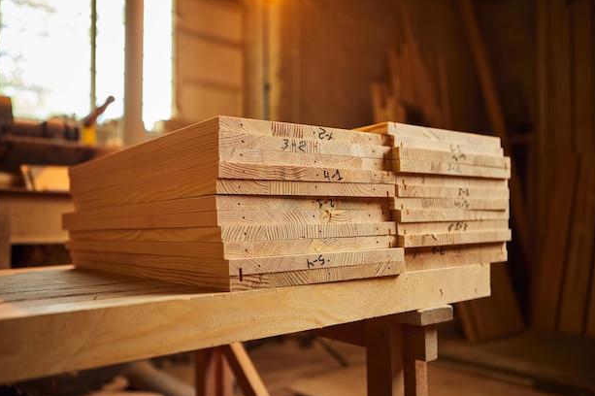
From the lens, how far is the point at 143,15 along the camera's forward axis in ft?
10.8

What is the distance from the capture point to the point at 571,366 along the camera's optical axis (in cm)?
431

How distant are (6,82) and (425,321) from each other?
4.78 metres

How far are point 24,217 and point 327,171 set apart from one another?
8.49ft

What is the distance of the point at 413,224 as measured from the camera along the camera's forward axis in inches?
65.7

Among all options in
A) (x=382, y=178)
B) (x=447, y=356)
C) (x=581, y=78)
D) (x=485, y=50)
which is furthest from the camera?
(x=485, y=50)

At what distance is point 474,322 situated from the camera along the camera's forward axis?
531 cm

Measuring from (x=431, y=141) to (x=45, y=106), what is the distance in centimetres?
454

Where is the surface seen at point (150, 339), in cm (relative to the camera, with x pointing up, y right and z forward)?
(-31, -32, 116)

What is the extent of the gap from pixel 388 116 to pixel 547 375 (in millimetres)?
3134

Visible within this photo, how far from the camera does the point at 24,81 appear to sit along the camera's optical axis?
16.5ft

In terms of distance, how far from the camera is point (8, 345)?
1.00 m

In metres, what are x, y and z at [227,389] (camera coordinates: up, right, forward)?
(-0.92, -0.33, 2.50)

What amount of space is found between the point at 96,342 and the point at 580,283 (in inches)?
211

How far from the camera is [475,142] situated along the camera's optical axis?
1.89m

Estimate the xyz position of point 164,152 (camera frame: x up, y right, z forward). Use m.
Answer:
(0.13, -0.39, 1.52)

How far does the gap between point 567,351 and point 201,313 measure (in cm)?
459

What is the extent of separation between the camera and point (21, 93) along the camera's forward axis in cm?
502

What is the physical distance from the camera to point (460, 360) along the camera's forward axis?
4649 millimetres

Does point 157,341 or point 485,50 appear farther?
point 485,50

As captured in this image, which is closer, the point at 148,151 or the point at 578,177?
the point at 148,151

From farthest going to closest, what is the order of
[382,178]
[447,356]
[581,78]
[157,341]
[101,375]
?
[581,78]
[447,356]
[101,375]
[382,178]
[157,341]

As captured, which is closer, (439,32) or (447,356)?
(447,356)
